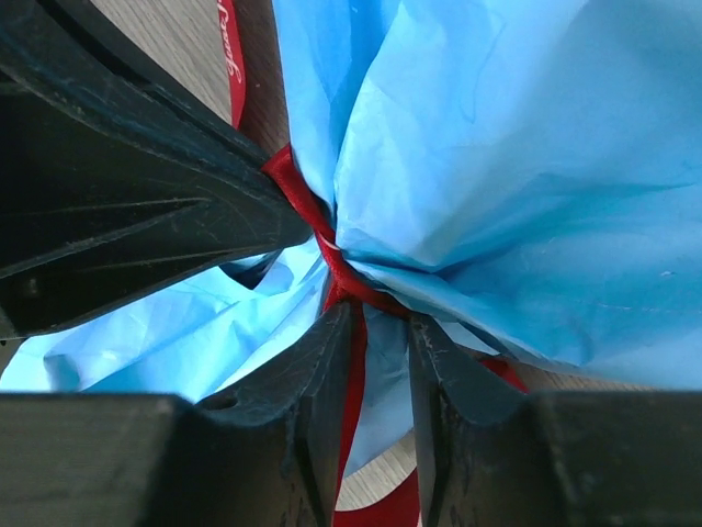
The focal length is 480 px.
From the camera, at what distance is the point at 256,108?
20.9 cm

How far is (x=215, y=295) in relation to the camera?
0.194 meters

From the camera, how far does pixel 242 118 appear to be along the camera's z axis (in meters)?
0.212

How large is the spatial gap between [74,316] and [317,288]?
0.069 metres

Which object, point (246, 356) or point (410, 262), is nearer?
point (410, 262)

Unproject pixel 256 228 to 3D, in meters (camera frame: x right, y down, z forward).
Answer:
(-0.026, -0.010, 0.135)

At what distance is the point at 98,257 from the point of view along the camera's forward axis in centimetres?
12.2

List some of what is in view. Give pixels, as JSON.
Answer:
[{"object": "ribbon strand", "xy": [355, 362]}]

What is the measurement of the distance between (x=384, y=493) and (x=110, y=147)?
170 millimetres

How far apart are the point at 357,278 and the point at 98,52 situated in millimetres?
80

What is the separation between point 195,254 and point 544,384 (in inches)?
5.01

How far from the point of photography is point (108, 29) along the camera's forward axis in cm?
10.3

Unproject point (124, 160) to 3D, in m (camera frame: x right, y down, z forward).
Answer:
(-0.047, -0.021, 0.102)

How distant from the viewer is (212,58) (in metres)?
0.217

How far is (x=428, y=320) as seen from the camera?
128 mm

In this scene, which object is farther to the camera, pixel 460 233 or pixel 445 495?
pixel 460 233

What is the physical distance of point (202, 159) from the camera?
108 mm
